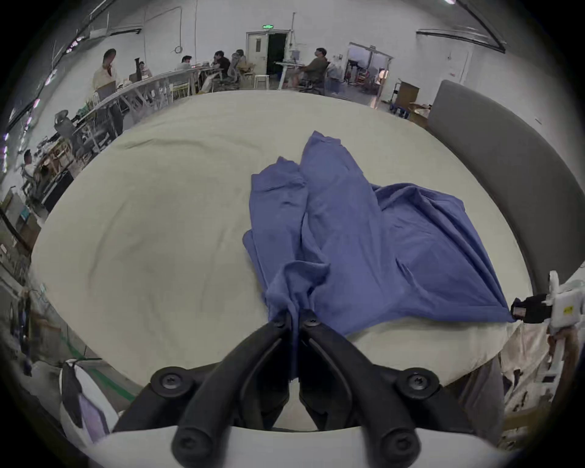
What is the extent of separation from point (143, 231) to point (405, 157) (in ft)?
2.324

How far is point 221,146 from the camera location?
0.366m

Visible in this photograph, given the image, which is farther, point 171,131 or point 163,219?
point 171,131

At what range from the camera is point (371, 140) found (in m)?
0.489

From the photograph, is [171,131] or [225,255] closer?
[225,255]

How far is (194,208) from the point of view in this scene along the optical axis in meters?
0.247

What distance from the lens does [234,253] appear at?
0.211 metres

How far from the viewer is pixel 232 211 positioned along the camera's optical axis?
0.249 m

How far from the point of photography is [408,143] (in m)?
0.580

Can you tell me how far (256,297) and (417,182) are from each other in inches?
18.49

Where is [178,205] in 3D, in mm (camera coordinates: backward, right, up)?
(-248, -192, 48)

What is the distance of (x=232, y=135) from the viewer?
1.336 feet

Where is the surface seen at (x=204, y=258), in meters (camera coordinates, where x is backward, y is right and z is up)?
(-0.202, -0.112, -0.031)

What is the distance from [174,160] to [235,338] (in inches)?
15.80

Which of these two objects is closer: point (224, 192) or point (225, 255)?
point (225, 255)

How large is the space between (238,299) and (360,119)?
0.850 metres

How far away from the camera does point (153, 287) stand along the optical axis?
0.554 feet

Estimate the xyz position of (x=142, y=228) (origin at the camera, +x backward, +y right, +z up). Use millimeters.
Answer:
(-216, -248, 10)

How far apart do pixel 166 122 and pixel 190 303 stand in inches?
31.11

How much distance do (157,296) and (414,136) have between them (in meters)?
1.158

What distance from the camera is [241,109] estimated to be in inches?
22.85

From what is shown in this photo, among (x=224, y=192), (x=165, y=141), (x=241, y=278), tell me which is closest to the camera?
(x=241, y=278)

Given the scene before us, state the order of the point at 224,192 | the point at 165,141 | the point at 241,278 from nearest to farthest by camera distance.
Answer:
1. the point at 241,278
2. the point at 224,192
3. the point at 165,141
